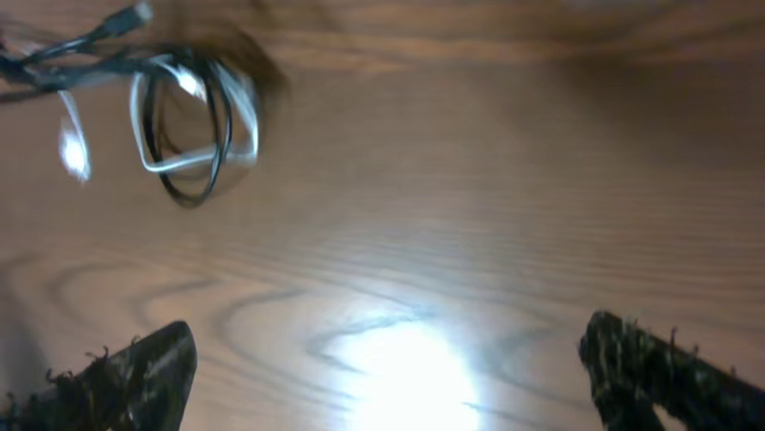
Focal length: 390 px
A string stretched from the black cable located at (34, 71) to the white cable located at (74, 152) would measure 0.104 m.
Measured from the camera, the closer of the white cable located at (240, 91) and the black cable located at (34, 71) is the white cable.
